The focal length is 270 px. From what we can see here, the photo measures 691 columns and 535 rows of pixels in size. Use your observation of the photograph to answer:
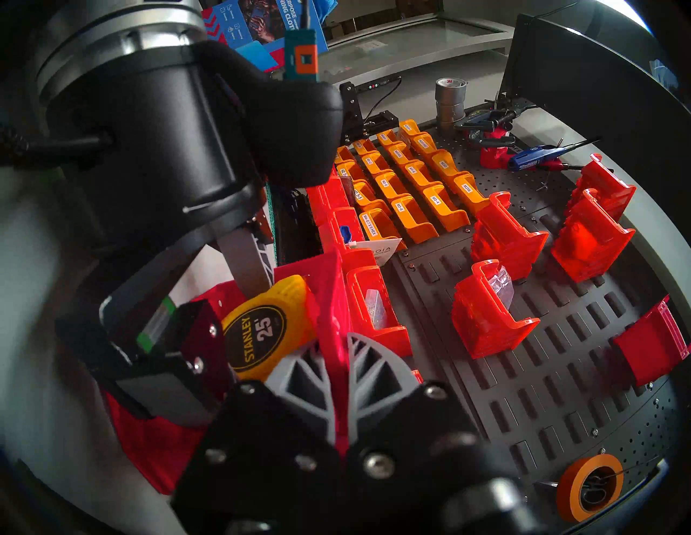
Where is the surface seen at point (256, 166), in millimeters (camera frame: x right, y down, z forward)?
(-33, -39, 100)

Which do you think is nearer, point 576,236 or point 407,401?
point 407,401

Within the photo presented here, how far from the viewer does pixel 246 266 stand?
18.1 cm

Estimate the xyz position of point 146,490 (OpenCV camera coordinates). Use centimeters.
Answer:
(-8.9, 10.3, 9.0)

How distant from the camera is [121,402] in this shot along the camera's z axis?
7.0 cm

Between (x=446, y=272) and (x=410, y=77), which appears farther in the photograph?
(x=410, y=77)

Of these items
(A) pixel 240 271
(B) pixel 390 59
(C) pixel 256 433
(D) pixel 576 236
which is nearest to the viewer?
(C) pixel 256 433

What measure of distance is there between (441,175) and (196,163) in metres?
0.628

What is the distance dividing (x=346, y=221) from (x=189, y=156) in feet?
1.301

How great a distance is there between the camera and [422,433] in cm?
6.1

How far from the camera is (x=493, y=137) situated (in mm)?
538

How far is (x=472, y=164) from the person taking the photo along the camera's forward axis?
2.269ft

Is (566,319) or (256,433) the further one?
(566,319)

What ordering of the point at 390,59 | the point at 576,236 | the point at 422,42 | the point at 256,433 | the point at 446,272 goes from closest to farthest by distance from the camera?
the point at 256,433 → the point at 576,236 → the point at 446,272 → the point at 390,59 → the point at 422,42

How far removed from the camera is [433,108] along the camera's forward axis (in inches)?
42.82

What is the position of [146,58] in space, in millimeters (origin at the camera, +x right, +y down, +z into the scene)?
(-57, -61, 60)

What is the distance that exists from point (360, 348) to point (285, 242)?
466 mm

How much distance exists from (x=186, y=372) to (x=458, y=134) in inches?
36.45

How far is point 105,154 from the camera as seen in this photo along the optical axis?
0.065 metres

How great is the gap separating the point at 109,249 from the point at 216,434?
0.212 feet

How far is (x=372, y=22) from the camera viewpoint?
3.557 meters

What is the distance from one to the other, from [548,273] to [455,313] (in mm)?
239

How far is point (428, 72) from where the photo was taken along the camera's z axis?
129.4cm
